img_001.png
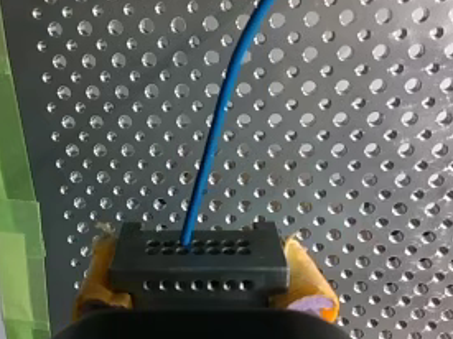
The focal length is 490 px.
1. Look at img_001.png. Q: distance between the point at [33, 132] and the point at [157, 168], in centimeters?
9.0
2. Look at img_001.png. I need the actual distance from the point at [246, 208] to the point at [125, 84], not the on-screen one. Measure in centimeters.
11.7
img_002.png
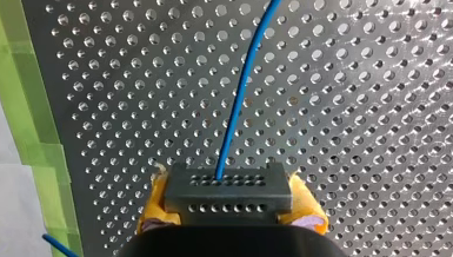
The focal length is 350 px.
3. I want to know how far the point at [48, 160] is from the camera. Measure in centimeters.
37.1
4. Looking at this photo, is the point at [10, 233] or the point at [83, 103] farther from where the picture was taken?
point at [10, 233]
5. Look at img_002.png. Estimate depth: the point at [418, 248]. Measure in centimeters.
37.1
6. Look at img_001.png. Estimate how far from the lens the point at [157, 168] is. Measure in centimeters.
33.9
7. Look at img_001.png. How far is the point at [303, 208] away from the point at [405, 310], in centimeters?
10.5
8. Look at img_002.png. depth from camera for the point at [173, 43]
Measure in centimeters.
31.2
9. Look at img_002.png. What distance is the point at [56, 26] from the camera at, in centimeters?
31.6
